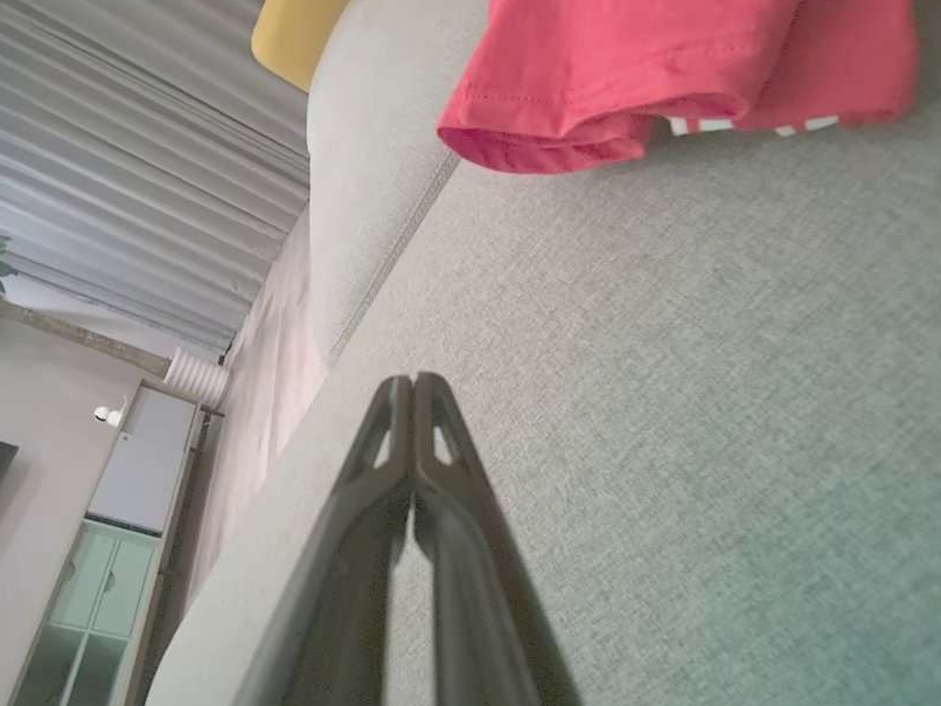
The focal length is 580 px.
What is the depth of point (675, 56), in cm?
14.8
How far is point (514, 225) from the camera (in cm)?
27.3
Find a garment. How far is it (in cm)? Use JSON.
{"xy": [664, 8], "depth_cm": 16.0}
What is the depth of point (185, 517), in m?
3.07
